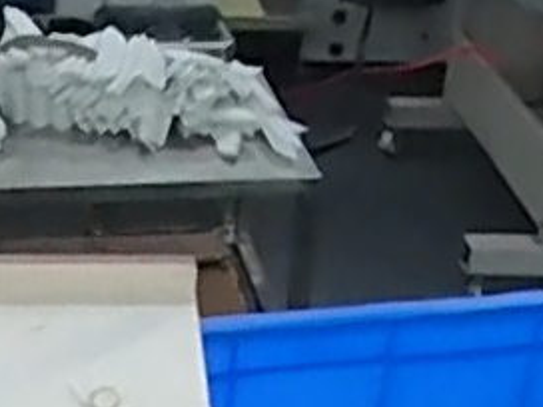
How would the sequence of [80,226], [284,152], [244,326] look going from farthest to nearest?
[80,226] > [284,152] > [244,326]

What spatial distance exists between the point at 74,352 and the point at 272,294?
1242mm

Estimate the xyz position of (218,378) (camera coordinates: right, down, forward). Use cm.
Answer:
(-3.7, 12.3, 79.1)

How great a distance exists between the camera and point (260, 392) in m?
0.799

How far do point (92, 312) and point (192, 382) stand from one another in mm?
96

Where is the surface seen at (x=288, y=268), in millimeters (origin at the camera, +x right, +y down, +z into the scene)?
(27, 104, 1806)

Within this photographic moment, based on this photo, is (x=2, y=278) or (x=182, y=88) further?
(x=182, y=88)

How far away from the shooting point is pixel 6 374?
2.061ft

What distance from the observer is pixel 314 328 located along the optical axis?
31.05 inches

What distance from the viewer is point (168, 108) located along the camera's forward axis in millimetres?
1791

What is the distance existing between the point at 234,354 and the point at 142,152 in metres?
1.048

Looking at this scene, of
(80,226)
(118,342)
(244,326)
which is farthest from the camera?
(80,226)

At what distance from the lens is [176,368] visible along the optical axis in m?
0.638

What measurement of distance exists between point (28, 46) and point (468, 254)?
991mm

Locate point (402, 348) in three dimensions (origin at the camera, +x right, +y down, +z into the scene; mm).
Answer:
(92, 103, 804)

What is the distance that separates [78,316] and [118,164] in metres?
1.168

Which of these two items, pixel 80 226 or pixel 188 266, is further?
pixel 80 226

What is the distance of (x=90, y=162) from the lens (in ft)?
6.086

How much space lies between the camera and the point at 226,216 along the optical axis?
2335mm

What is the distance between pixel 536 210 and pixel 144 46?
0.944 meters

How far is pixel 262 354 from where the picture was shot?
788 millimetres

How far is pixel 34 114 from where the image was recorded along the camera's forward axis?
1.832 meters

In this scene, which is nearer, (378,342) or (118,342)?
(118,342)
